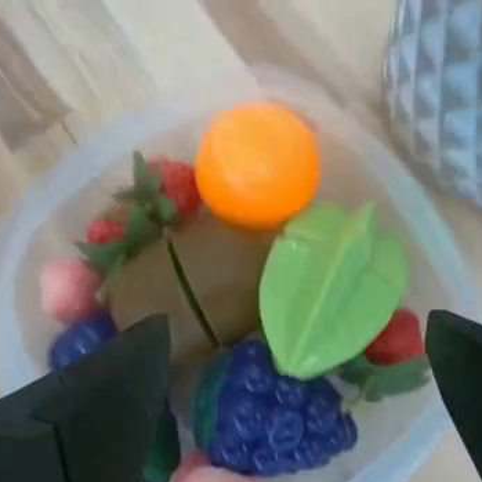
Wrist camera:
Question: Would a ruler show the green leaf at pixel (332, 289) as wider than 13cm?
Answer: Nope

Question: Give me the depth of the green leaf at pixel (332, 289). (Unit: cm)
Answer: 15.1cm

